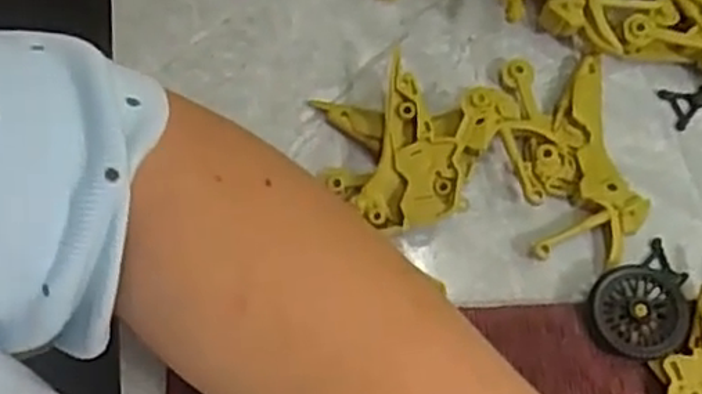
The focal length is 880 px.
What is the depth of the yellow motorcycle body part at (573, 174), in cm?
37.9
